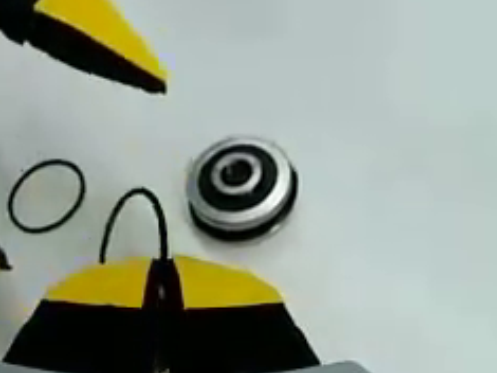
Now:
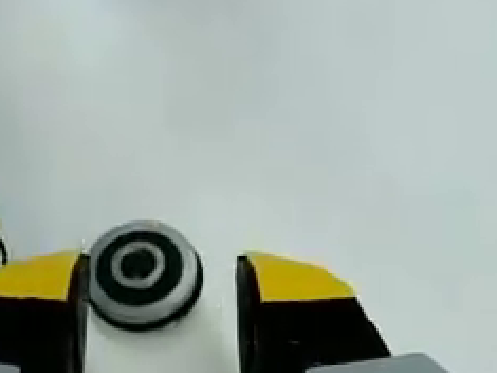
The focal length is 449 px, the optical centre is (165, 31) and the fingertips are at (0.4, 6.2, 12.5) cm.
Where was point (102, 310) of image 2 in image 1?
[206, 221]
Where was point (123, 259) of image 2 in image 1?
[222, 170]
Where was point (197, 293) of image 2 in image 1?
[294, 196]
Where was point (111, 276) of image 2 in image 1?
[212, 187]
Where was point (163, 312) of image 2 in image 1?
[265, 215]
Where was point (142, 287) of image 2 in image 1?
[242, 193]
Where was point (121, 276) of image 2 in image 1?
[222, 185]
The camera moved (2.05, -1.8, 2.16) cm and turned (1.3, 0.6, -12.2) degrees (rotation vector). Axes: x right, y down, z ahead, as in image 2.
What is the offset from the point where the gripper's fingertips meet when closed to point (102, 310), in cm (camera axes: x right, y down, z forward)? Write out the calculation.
Match in image 1: (206, 221)
Lens distortion: too large to triangulate
Depth: about 13.4 cm
Right of the camera: about -2.2 cm
Down from the camera: about 9.7 cm
Offset = (right, down, depth) - fingertips = (-2.2, 9.7, 13.4) - (0.4, 6.2, 12.5) = (-2.6, 3.5, 0.9) cm
Would closing now pinch that exact spot? no
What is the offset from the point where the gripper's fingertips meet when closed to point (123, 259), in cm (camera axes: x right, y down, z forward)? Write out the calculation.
Match in image 1: (222, 170)
Lens distortion: too large to triangulate
Depth: about 14.3 cm
Right of the camera: about -1.5 cm
Down from the camera: about 8.0 cm
Offset = (right, down, depth) - fingertips = (-1.5, 8.0, 14.3) - (0.4, 6.2, 12.5) = (-1.9, 1.8, 1.8) cm
Would closing now pinch that exact spot? no
